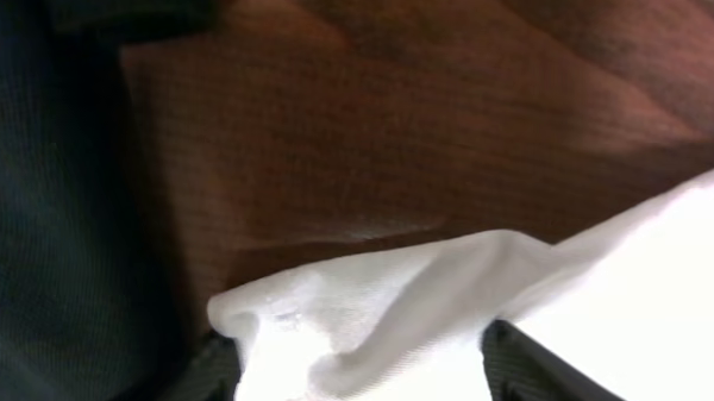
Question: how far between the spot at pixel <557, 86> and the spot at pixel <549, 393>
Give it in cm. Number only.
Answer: 6.0

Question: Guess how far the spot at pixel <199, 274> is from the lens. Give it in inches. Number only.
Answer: 3.6

